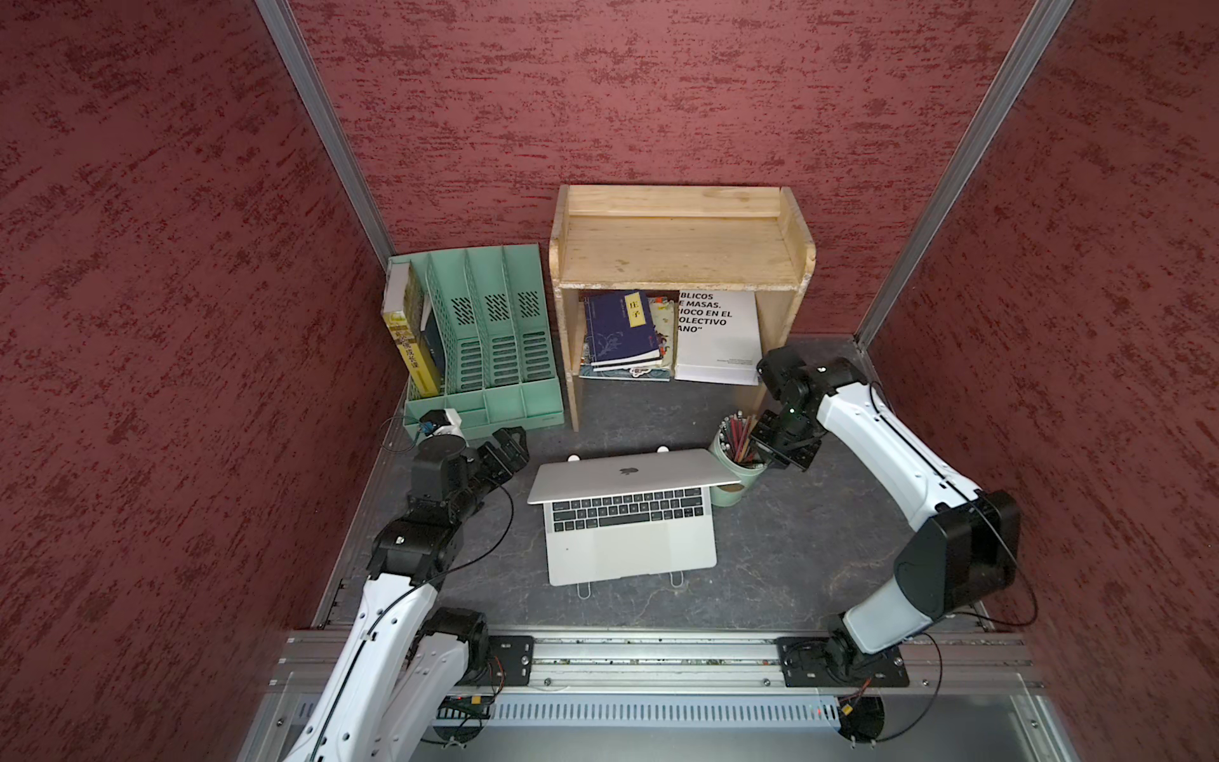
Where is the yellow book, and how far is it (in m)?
(402, 306), 0.912 m
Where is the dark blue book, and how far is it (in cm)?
(620, 327), 90.8 cm
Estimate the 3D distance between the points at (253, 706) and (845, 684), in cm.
92.1
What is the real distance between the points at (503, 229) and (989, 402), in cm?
104.0
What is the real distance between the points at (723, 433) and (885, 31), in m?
0.710
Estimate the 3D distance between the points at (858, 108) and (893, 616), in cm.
82.8
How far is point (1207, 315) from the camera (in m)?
0.533
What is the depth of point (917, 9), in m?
0.723
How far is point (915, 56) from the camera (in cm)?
77.2
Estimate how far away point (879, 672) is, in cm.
74.5
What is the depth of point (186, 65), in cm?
58.7
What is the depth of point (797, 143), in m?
0.880
